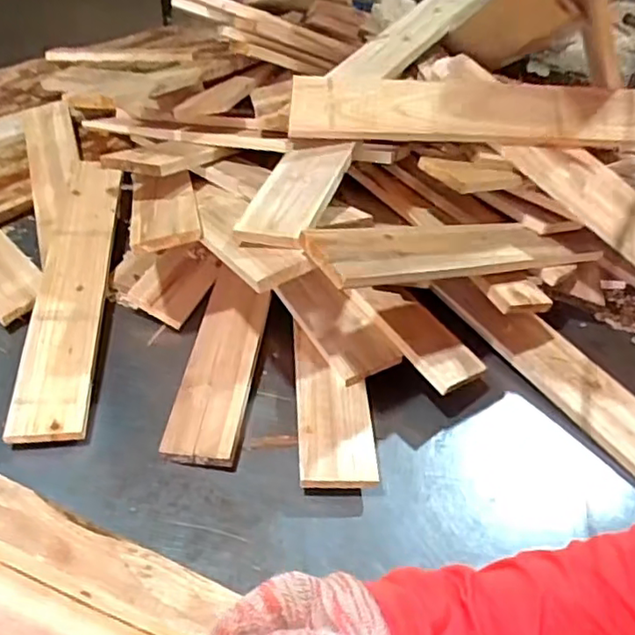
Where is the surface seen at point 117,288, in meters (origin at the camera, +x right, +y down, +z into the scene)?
(-0.271, -0.040, 0.846)

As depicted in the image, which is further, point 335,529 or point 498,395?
point 498,395

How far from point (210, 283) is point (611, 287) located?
1.918ft

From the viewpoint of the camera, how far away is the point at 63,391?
0.686 metres

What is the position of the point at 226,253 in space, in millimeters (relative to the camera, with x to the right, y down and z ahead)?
(-96, -67, 658)

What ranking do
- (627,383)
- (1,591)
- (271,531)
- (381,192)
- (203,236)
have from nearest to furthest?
(1,591) → (271,531) → (203,236) → (627,383) → (381,192)

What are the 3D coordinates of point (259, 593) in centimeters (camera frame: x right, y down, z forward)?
(-3.0, 14.0, 31.8)

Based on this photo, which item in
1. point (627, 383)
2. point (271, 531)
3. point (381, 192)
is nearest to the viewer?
point (271, 531)

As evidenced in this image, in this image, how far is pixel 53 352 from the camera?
724 millimetres

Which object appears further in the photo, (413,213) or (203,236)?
(413,213)

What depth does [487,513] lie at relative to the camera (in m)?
0.654

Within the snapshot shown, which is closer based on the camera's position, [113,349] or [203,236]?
[203,236]

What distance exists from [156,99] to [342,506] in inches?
24.90

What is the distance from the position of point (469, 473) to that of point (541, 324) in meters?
0.236

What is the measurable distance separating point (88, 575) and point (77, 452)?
0.146 meters

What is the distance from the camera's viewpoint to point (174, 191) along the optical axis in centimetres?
83.2

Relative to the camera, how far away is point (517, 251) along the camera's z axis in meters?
0.746

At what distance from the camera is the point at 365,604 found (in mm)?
317

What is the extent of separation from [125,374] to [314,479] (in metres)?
0.279

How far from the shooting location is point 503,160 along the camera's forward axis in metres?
0.759

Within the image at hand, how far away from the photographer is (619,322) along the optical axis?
2.865 feet

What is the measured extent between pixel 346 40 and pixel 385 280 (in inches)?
23.25

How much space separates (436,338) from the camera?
75.5 centimetres
